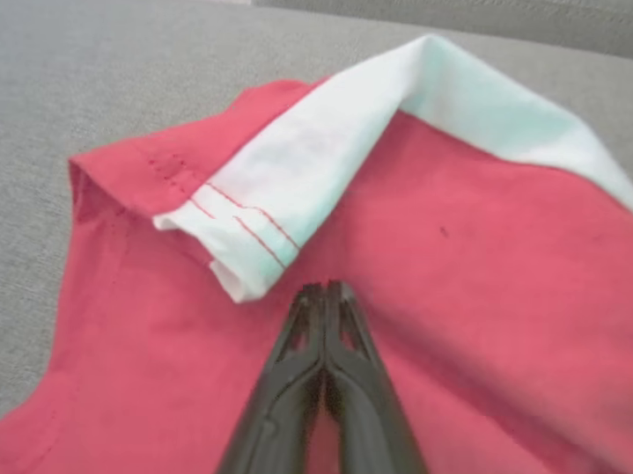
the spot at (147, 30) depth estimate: 263 mm
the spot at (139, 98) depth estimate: 212 mm
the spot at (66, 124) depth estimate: 202 mm
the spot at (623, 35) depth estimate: 348 mm
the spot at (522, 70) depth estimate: 226 mm
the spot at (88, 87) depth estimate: 222 mm
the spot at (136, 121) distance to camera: 199 mm
